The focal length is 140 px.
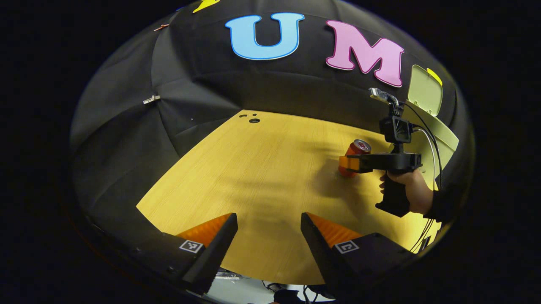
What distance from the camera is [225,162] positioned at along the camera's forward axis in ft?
1.351

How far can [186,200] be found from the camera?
0.285 m

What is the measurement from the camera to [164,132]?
0.556 metres

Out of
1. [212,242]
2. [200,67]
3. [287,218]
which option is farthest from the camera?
[200,67]

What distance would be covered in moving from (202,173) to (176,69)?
2.152 feet

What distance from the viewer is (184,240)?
6.6 centimetres

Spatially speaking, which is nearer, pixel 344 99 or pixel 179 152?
pixel 344 99

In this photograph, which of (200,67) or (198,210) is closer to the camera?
(198,210)

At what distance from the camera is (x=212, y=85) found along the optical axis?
0.591 m

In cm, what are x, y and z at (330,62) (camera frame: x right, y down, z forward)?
(23.1, -42.2, 38.6)

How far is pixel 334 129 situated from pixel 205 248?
2.176ft

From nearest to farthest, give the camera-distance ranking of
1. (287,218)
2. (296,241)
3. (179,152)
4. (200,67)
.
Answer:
(296,241) < (287,218) < (200,67) < (179,152)

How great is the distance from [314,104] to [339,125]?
0.596 feet

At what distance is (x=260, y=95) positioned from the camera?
0.626 meters

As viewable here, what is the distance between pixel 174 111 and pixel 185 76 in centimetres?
22.9

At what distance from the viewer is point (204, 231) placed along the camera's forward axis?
3.66 inches

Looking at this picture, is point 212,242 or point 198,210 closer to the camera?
point 212,242

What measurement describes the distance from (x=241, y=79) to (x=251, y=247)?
28.29 inches

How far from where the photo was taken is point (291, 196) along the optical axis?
1.038 ft

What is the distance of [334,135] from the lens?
55.3 cm

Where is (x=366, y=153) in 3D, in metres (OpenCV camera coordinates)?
(0.229, -0.006, 0.281)

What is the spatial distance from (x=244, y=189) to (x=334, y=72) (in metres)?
0.590

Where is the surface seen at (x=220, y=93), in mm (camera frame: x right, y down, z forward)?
(-286, -380, 643)
